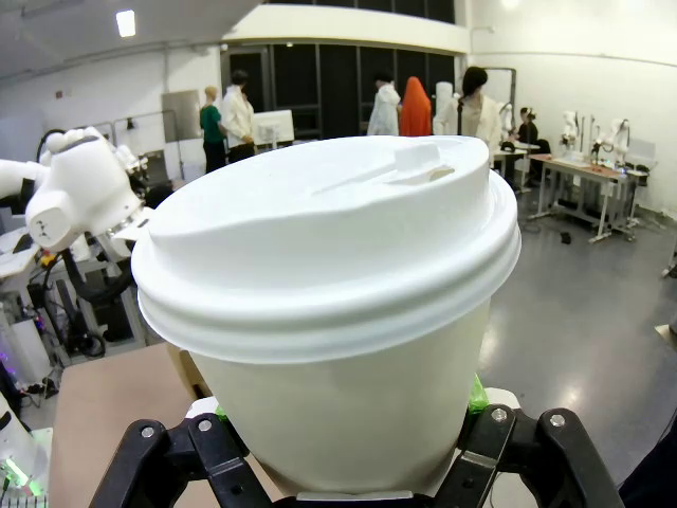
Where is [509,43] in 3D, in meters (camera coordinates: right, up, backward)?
(3.111, 3.991, -5.741)

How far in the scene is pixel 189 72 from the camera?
5331 mm

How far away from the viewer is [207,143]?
14.756 ft

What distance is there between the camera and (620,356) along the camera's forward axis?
201.6 centimetres

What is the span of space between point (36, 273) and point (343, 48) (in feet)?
19.45

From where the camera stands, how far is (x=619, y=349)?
6.793 feet

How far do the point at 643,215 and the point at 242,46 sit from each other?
684.2cm

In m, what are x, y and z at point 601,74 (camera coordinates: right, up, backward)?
(4.102, 2.941, -4.489)

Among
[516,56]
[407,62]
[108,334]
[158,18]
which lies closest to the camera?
[108,334]

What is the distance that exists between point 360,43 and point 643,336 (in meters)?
6.12

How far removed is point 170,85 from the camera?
5.26 m

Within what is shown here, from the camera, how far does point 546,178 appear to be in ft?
15.91

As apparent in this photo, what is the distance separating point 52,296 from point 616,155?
219.78 inches

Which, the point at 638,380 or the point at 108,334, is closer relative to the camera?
the point at 638,380

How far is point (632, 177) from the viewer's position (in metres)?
3.74

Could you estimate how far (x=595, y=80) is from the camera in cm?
461.4

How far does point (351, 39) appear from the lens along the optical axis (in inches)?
232.59

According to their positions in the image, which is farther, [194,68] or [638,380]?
[194,68]

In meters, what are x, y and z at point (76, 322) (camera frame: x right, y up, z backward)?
(-1.916, -0.432, -2.343)

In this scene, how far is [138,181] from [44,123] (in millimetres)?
4479

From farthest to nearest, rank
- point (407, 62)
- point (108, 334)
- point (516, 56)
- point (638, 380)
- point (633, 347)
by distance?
point (407, 62)
point (516, 56)
point (108, 334)
point (633, 347)
point (638, 380)

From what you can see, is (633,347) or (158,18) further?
(158,18)

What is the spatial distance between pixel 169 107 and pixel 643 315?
6.59 metres
